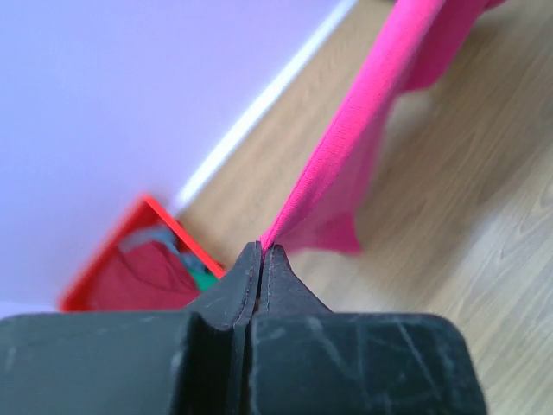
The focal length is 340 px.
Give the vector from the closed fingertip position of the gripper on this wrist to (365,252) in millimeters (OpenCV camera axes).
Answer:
(143, 47, 389)

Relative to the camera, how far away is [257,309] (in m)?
0.080

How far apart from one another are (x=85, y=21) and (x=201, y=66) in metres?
0.194

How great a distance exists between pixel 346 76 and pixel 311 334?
2.321 ft

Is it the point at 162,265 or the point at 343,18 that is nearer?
the point at 162,265

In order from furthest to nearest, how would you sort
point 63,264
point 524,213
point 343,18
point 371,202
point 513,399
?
point 343,18 > point 63,264 > point 371,202 > point 524,213 > point 513,399

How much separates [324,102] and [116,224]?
18.89 inches

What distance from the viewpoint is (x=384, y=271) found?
51.7cm

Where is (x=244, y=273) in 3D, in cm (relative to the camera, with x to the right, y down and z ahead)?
(-1.1, 1.9, 10.3)

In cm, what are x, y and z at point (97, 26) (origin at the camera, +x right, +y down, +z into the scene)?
(-24.9, -25.5, 45.9)

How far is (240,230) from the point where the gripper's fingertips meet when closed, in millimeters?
499

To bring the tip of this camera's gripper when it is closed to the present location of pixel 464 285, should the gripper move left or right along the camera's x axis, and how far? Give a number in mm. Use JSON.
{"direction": "right", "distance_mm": 265}

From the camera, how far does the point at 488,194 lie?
0.496 meters

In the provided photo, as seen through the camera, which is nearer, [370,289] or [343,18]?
[370,289]

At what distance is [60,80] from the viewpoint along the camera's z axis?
0.466m

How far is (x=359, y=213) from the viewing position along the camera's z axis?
56.4 cm

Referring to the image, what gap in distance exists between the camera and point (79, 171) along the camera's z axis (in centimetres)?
55.9

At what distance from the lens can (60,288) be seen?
0.673 m

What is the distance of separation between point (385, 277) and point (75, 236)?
55.8 cm

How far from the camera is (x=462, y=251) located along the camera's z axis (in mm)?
484

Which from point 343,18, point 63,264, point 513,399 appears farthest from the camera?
point 343,18

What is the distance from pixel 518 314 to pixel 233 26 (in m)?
0.626

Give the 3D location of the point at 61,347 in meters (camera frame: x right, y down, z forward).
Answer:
(-0.020, 0.013, 0.031)

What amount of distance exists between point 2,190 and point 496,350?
72.7 cm

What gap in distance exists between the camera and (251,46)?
2.117 feet

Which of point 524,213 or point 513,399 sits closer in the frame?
point 513,399

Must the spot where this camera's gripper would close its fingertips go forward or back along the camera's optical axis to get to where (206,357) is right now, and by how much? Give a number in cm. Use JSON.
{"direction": "back", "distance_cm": 10.2}
